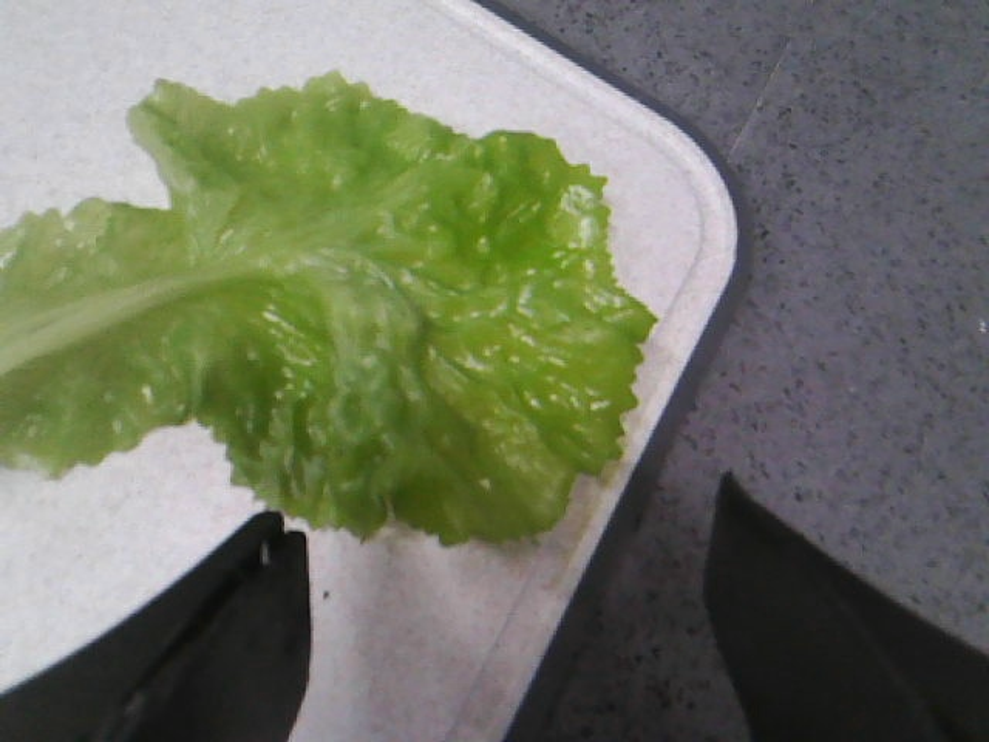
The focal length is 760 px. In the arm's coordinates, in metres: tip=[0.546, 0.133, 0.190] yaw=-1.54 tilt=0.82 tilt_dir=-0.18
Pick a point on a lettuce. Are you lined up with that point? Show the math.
Lettuce: pixel (357, 342)
Where the gripper would land, going straight down: (457, 605)
Error right in the picture ≈ -0.025 m
Error up in the picture ≈ 0.047 m
Picture right, in the arm's axes = (cos(yaw), sin(yaw)) = (cos(-1.54), sin(-1.54)) = (0.031, -1.000)
Picture up, in the arm's axes = (-sin(yaw), cos(yaw)) = (1.000, 0.031)
Move = error right × picture right + error up × picture up = -0.025 × (0.031, -1.000) + 0.047 × (1.000, 0.031) = (0.046, 0.026) m
New position = tip + move = (0.546, 0.133) + (0.046, 0.026) = (0.592, 0.159) m
Distance to move = √(0.046² + 0.026²) = 0.053 m
Lined up (within 0.02 m)? 0.053 ≥ 0.02, so no
